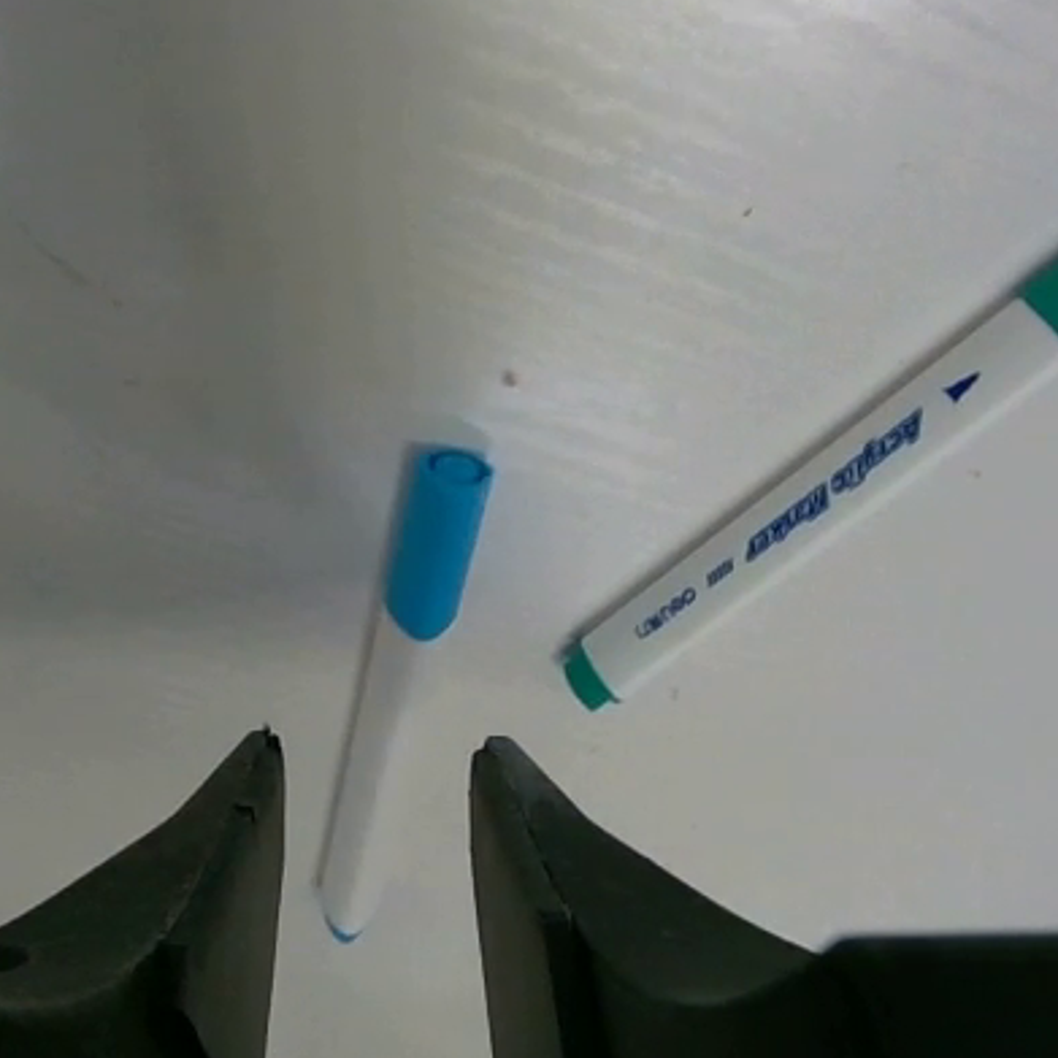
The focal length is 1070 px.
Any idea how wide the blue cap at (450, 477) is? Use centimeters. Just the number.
1.2

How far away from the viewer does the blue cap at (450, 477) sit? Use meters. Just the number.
0.165

